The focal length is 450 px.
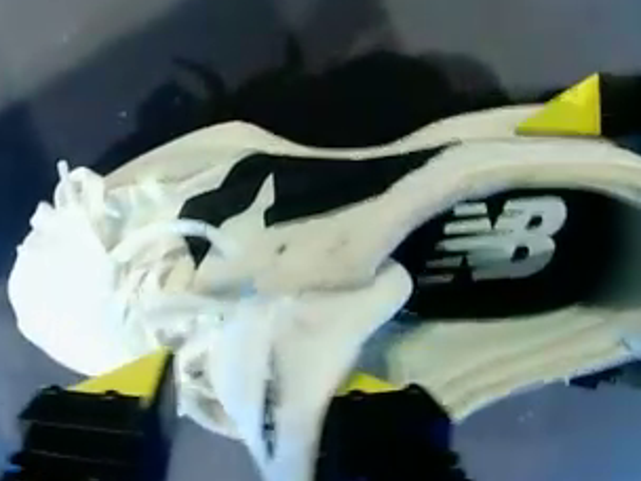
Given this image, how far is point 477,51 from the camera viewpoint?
0.183 m

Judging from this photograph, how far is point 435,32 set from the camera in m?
0.183

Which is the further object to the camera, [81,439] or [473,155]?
[473,155]

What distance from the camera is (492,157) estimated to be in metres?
0.113

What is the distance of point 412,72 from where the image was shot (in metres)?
0.189

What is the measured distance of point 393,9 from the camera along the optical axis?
0.182m

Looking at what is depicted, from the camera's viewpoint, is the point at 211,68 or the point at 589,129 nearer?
the point at 589,129

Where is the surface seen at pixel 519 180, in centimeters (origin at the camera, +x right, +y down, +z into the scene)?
(5.5, -1.4, 11.2)

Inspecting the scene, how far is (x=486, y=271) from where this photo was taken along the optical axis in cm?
16.5

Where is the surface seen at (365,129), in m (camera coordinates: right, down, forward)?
(0.021, -0.049, 0.196)

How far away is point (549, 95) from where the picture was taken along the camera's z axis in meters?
0.184

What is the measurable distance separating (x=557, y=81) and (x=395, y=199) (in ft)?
0.447

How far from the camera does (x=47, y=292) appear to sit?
0.149 metres

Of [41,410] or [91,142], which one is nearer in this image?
[41,410]

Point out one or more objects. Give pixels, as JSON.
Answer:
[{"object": "shoe tongue", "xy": [273, 328]}]

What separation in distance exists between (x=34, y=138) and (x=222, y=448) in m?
0.218

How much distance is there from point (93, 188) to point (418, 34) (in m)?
0.152

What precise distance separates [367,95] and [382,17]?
0.037 metres
